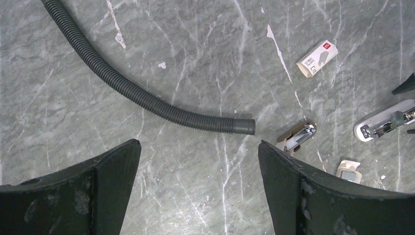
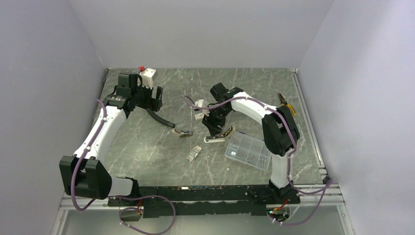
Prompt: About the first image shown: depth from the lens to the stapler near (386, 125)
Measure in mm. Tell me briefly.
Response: 314 mm, roughly.

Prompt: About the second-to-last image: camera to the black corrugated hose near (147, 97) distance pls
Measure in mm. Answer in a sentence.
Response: I'd estimate 315 mm.

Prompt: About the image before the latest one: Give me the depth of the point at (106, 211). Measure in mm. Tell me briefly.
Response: Maybe 100 mm.

